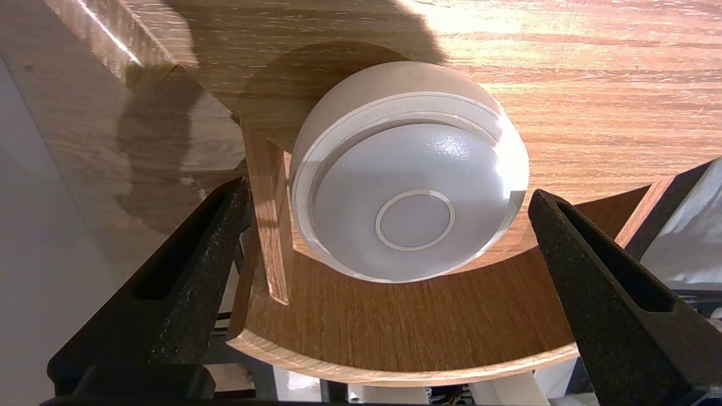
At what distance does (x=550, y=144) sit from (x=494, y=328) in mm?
220

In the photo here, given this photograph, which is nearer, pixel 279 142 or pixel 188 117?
pixel 279 142

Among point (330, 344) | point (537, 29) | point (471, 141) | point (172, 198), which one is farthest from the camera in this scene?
point (172, 198)

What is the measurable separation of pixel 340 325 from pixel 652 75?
267mm

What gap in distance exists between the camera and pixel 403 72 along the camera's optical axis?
0.342 feet

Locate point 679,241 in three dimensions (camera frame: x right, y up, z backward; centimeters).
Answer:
(50.6, -5.7, -57.5)

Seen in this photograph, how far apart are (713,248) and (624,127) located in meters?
0.553

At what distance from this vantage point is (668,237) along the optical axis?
58.9cm

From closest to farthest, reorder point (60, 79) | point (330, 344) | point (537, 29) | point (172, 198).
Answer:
point (537, 29)
point (330, 344)
point (60, 79)
point (172, 198)

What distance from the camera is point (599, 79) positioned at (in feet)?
0.506

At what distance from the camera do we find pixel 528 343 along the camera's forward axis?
315 millimetres

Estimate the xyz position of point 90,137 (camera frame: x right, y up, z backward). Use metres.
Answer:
(-0.618, 0.155, -0.838)

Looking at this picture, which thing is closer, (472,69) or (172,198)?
(472,69)

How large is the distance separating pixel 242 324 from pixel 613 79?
0.249m

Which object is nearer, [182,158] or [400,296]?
[400,296]

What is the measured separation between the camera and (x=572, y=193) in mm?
189

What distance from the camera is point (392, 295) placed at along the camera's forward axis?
1.199 ft

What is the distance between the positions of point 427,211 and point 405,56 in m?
0.064

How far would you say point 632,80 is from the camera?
0.157m

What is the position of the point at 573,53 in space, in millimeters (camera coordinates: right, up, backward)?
(85, 60, -146)

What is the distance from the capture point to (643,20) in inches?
5.58

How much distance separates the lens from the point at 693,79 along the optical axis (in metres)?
0.162

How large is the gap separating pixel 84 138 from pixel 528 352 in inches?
38.60
